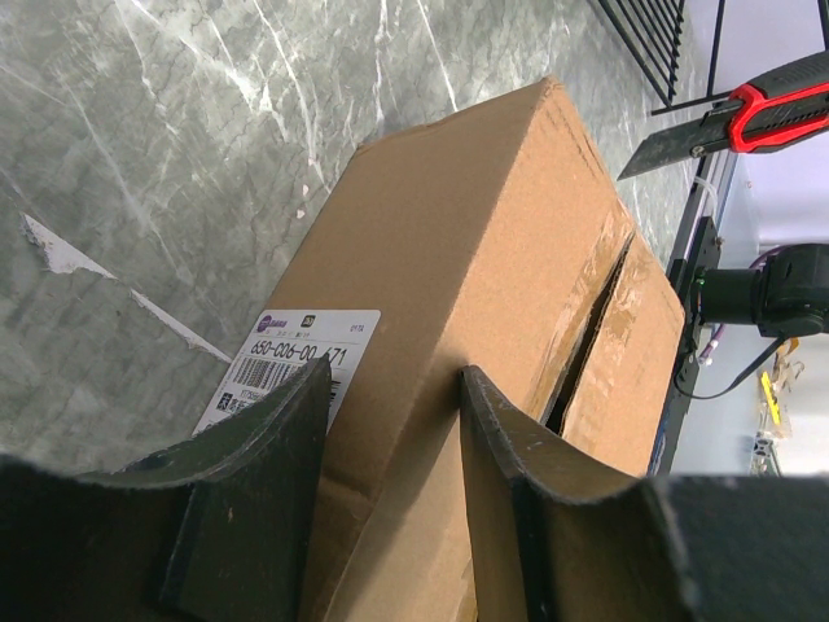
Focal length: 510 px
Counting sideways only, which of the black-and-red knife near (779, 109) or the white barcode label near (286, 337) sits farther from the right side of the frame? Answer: the white barcode label
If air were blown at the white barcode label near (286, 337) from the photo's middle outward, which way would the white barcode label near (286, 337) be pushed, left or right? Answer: left
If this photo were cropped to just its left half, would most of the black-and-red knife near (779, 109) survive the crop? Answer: no
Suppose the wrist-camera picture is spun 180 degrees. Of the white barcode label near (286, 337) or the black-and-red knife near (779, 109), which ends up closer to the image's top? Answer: the white barcode label
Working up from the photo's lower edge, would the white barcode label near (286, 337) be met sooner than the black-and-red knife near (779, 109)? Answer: yes
